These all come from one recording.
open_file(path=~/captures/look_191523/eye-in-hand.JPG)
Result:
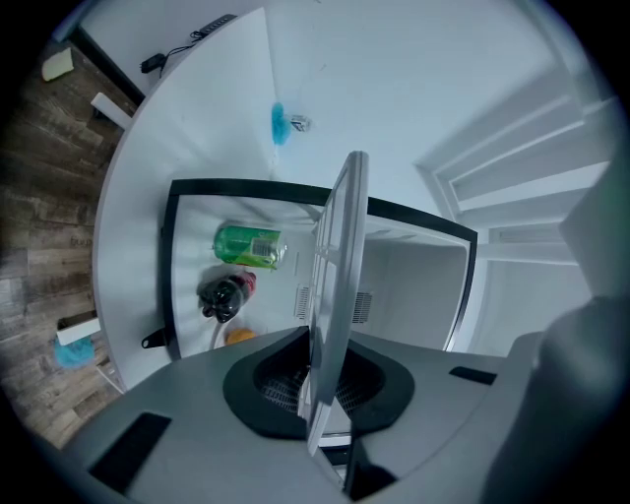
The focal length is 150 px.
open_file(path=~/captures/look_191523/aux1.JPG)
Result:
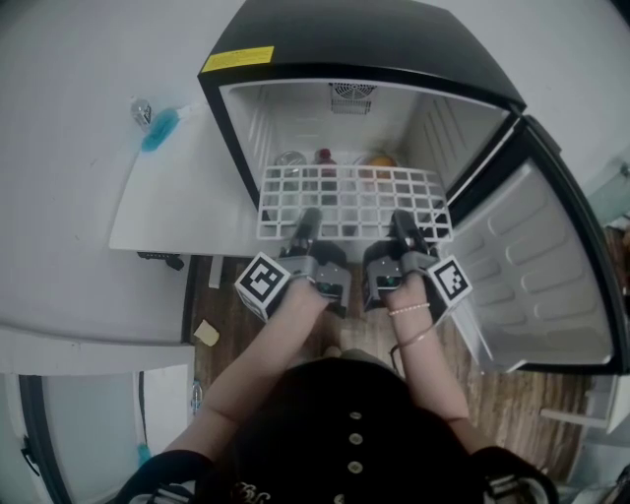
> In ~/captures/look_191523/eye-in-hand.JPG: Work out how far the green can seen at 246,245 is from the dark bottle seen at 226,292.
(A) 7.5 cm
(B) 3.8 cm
A
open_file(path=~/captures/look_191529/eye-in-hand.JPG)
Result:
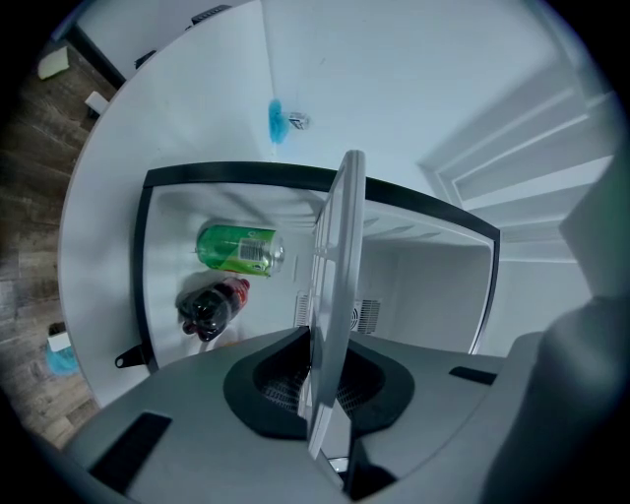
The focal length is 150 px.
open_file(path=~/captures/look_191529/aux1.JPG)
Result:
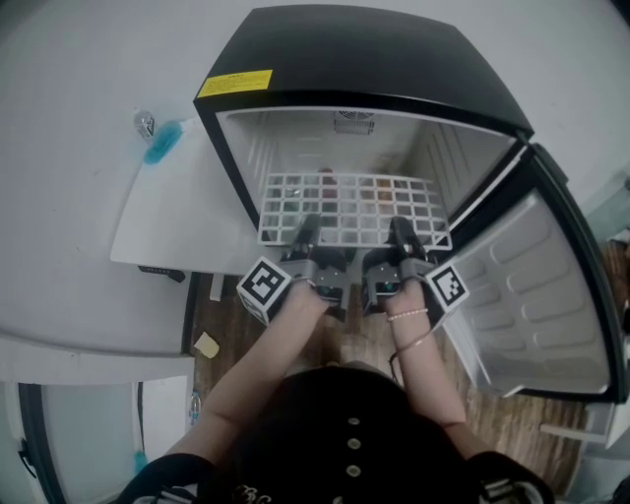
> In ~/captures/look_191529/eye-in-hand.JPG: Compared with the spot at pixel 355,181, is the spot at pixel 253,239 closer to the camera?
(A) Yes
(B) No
B
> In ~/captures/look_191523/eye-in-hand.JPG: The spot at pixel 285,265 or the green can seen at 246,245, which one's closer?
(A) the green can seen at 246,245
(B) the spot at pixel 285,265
A
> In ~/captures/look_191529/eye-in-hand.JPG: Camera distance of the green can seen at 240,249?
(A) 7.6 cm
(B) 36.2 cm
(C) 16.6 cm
C
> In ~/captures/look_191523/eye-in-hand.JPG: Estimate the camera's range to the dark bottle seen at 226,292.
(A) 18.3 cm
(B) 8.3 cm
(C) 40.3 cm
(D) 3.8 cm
A
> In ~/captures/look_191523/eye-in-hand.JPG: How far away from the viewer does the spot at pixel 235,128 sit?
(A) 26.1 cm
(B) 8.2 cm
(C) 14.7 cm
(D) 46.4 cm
A
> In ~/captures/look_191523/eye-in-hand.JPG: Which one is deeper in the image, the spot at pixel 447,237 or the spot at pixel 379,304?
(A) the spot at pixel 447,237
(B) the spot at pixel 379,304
B
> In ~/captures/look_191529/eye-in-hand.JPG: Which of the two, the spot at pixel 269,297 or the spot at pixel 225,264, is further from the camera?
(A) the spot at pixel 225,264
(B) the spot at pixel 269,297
B
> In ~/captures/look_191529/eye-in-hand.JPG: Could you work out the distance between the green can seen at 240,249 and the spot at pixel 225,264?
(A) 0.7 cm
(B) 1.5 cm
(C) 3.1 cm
C
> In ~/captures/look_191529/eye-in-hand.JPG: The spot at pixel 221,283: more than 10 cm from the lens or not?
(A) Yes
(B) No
A
